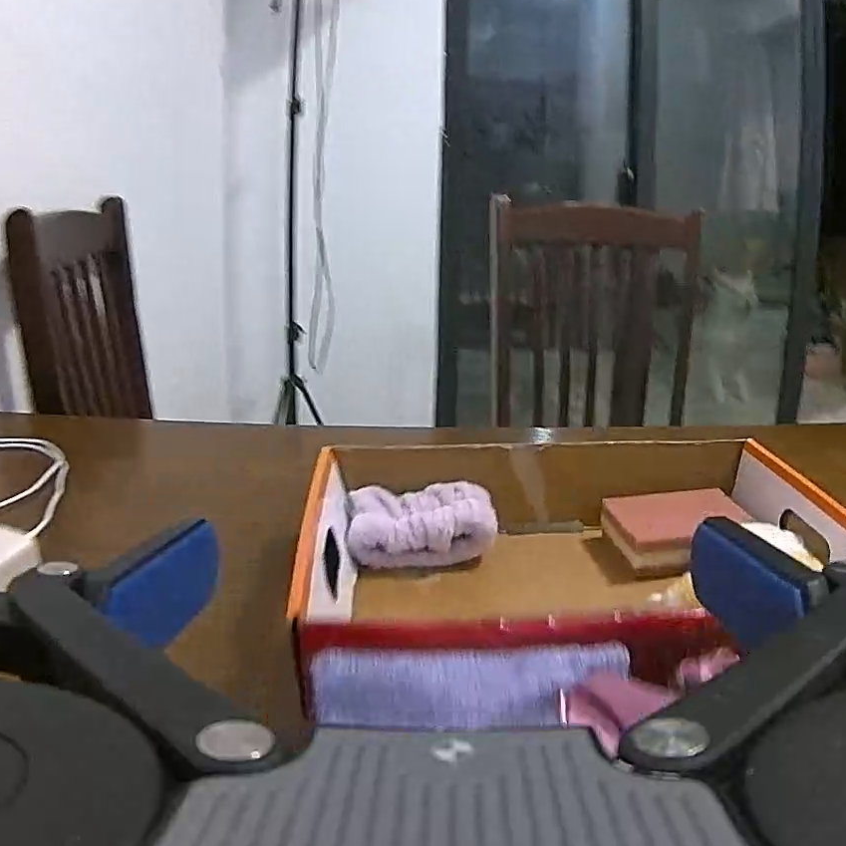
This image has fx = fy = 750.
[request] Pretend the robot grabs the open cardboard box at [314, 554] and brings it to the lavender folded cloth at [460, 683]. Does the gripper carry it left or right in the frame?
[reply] Right
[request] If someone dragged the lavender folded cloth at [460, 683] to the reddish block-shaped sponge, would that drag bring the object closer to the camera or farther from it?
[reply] Farther
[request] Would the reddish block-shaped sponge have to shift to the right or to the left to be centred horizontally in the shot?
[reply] Left
